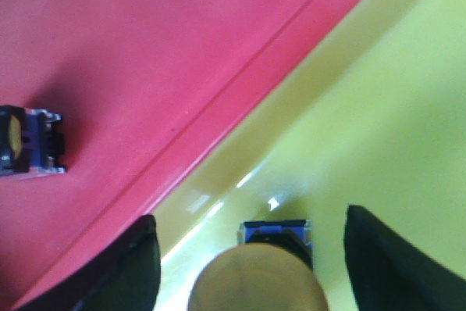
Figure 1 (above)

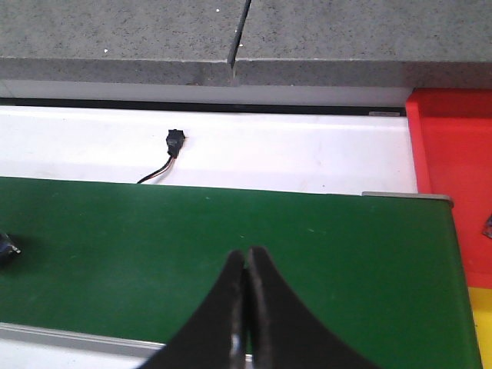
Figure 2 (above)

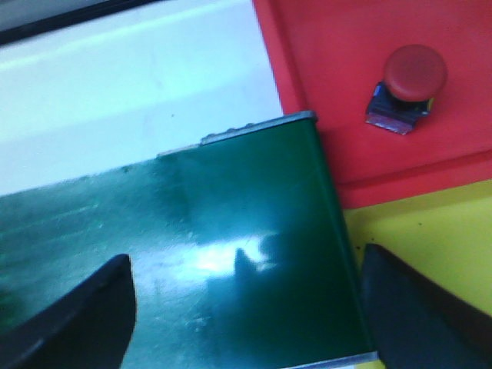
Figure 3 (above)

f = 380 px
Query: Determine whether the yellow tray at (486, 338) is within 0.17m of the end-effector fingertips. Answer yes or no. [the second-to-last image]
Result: No.
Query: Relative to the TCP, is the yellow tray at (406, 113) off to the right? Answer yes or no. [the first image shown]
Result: Yes.
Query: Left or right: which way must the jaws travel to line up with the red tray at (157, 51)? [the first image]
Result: Left.
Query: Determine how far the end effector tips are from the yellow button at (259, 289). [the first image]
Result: 0.019m.
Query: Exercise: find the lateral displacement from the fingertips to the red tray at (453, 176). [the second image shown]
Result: 0.235m to the right.
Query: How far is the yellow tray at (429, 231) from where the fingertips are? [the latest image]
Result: 0.231m.
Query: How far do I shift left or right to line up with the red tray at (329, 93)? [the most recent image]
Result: 0.070m to the right.
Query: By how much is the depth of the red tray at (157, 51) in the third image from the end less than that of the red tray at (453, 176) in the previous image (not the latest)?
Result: 0.246m.
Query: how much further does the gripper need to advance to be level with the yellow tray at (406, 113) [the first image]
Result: 0.064m.
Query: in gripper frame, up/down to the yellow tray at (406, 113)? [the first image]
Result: 0.021m up.
